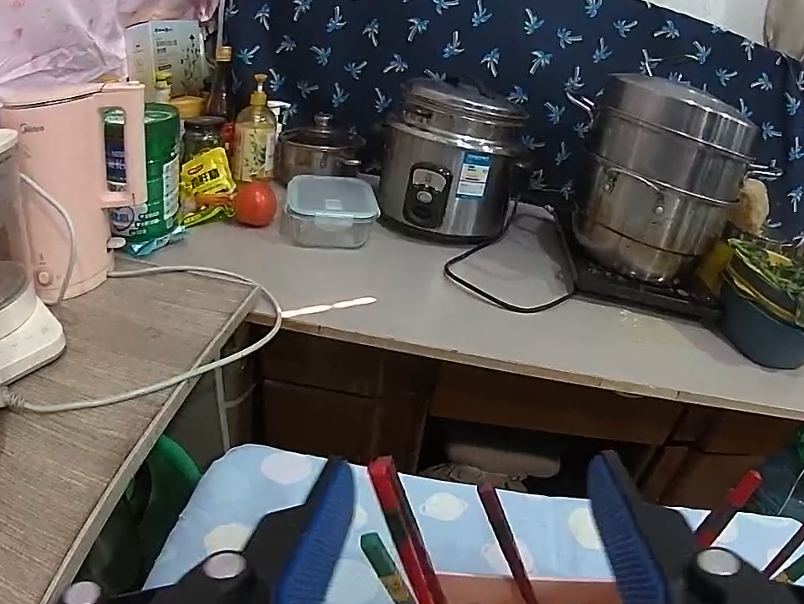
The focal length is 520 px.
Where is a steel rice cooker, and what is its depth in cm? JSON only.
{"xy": [452, 159], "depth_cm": 80.5}
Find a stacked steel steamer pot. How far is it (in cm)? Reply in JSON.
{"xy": [671, 176], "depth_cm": 73.1}
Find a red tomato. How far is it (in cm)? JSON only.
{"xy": [255, 203], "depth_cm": 78.9}
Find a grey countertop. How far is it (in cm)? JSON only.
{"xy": [384, 320], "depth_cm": 65.1}
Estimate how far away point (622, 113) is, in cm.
74.0
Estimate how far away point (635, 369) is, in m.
0.683
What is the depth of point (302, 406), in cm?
82.5
